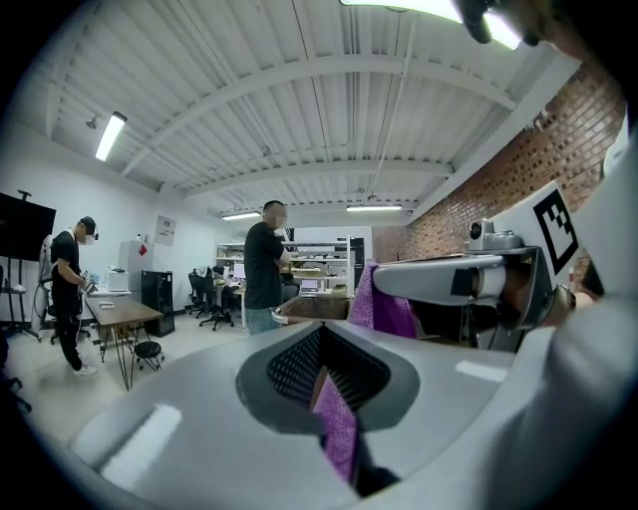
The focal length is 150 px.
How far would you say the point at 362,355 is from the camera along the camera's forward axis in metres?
0.07

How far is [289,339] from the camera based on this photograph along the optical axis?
7.7cm

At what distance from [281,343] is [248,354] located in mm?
19

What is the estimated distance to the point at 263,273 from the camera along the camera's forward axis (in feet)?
2.87

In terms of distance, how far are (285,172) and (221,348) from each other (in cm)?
288.1

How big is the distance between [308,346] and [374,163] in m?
2.92

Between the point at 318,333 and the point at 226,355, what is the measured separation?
0.194 ft

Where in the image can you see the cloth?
(339, 428)

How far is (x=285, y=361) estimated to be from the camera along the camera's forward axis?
67mm

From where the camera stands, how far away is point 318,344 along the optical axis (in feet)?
0.31

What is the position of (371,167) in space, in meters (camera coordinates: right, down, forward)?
(0.873, -1.289, 2.441)

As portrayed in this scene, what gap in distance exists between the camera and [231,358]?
56 mm

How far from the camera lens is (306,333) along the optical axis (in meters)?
0.09

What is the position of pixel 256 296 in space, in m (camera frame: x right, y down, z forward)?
(-0.398, 0.341, 0.841)

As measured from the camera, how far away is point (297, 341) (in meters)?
0.08
